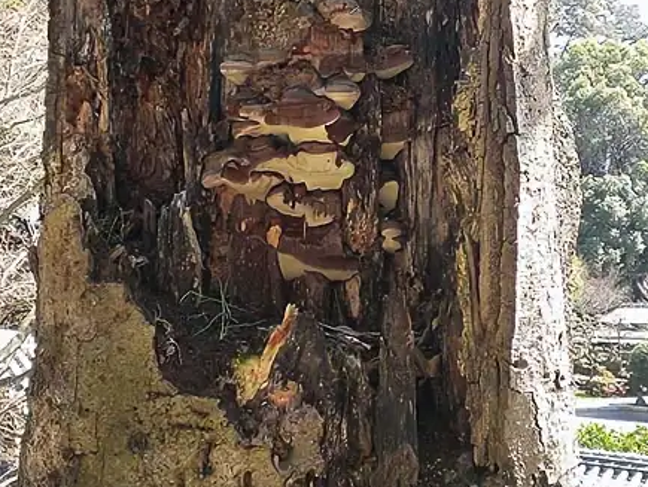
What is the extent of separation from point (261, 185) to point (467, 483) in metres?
0.57

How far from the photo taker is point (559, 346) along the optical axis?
1.45 m

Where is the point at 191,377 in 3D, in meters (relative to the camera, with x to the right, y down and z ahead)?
(-0.21, 0.21, 1.41)

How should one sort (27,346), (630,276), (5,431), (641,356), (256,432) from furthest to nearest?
(630,276), (641,356), (27,346), (5,431), (256,432)

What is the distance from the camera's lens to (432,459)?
1.41 metres

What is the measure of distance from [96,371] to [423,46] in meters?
0.77

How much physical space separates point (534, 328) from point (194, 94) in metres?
0.71

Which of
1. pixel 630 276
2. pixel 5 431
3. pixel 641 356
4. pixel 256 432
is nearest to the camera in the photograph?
pixel 256 432

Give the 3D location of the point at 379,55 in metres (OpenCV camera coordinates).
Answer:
(0.09, -0.31, 1.48)

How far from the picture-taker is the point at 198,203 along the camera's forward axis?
154 centimetres

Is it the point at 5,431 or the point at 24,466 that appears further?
the point at 5,431

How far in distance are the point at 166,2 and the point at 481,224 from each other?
0.69m

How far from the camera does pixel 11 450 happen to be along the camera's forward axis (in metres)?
5.49

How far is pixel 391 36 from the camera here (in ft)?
5.07

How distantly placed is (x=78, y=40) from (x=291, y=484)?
83cm

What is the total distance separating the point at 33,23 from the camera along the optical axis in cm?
502

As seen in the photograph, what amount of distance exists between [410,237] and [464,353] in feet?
0.71

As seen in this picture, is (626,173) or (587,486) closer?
(587,486)

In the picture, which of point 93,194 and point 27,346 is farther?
point 27,346

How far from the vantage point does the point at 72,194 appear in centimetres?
148

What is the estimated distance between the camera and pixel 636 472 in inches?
220

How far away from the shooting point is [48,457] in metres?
1.44

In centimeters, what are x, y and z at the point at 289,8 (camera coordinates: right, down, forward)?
(-6, -40, 148)
